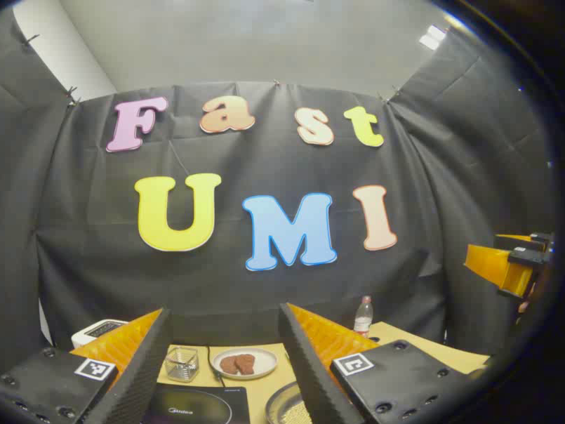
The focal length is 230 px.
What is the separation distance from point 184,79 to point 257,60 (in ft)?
3.14

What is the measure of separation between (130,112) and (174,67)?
1.80m

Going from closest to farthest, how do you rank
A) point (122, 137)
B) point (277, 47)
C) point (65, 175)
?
point (65, 175)
point (122, 137)
point (277, 47)

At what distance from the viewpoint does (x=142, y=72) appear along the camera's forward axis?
73.43 inches

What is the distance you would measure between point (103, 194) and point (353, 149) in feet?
4.02

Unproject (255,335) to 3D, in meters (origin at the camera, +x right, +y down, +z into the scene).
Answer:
(-0.074, 0.563, 0.779)

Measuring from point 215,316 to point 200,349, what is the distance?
6.81 inches

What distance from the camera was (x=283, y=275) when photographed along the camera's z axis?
0.85 metres

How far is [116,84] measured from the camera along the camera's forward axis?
74.23 inches

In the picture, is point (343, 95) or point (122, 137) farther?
point (343, 95)

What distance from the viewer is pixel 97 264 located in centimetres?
63.5

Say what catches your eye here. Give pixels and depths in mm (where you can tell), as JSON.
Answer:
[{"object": "glass", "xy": [181, 363]}, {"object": "cooktop", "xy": [197, 418]}, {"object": "plate", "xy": [246, 363], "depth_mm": 581}]

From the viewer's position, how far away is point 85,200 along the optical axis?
676mm

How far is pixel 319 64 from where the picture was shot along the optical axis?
2.11 m

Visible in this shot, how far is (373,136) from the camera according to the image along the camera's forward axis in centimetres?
118.2

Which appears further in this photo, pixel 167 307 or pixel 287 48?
pixel 287 48

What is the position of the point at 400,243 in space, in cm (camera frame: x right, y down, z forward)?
(60.4, 17.2, 100.1)

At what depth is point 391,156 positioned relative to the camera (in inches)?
45.59
